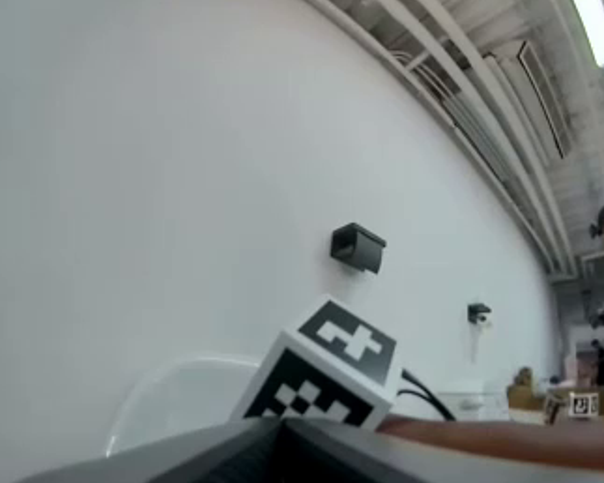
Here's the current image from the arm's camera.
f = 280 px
Q: In this picture, how far from the camera is pixel (152,182)?
A: 25.1 inches.
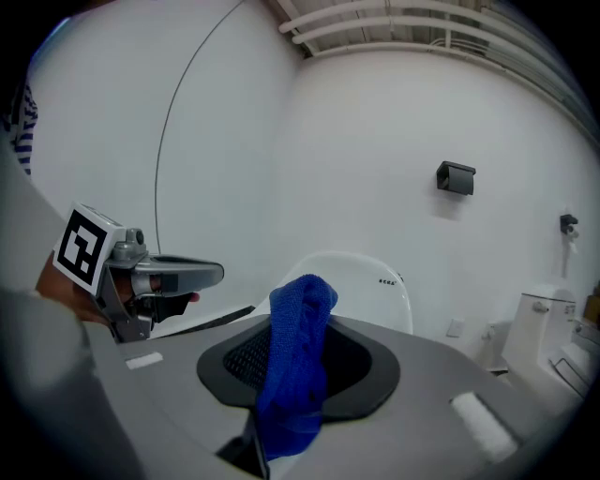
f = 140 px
Q: In this picture, how far from the camera is pixel (277,315)?
A: 3.4 inches.
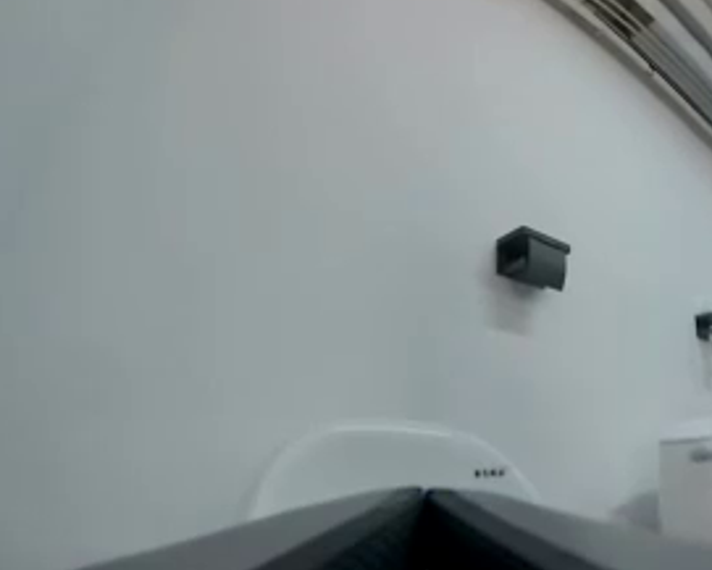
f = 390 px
Q: In this picture, how far from the camera is pixel (463,474)?
A: 18.4 inches.
